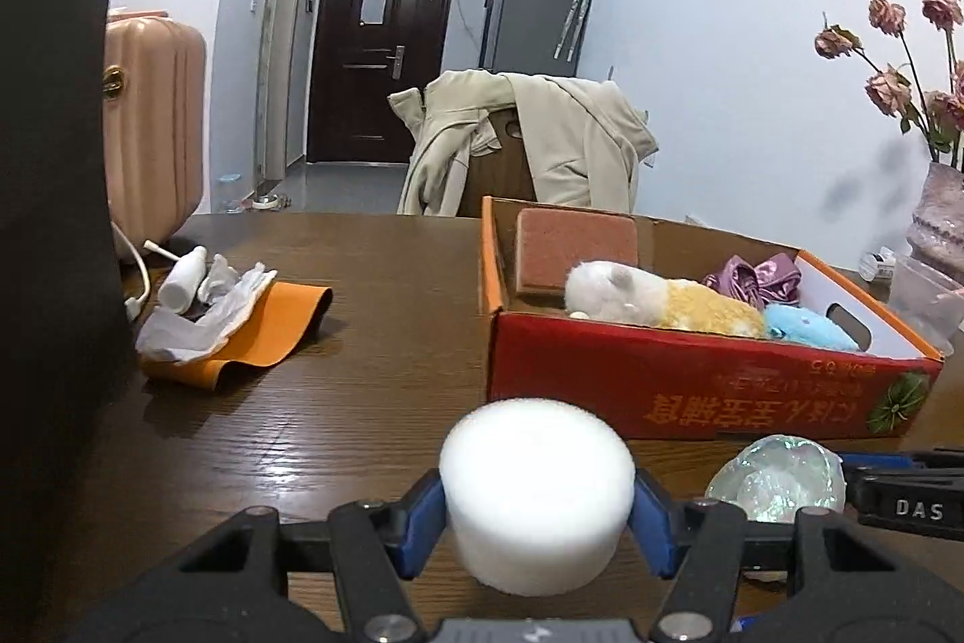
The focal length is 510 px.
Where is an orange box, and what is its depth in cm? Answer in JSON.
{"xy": [649, 382], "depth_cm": 25.5}
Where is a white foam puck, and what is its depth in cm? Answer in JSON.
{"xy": [536, 477], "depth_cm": 12.2}
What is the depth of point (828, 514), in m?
0.088
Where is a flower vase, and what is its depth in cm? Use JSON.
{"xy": [947, 232], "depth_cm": 56.6}
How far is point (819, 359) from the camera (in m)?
0.260
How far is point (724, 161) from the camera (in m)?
1.361
